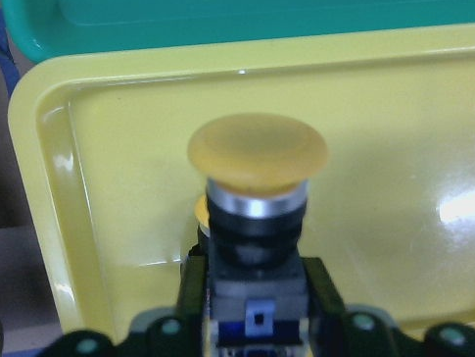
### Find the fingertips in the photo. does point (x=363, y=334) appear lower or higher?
Point (x=363, y=334) is lower in the photo.

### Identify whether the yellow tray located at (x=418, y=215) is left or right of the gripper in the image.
The yellow tray? right.

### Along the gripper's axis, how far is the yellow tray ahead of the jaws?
15.0 cm.

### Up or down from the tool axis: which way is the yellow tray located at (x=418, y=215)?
It's down in the gripper's frame.

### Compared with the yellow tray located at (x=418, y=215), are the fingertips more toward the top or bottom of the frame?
The fingertips are closer to the bottom edge than the yellow tray located at (x=418, y=215).

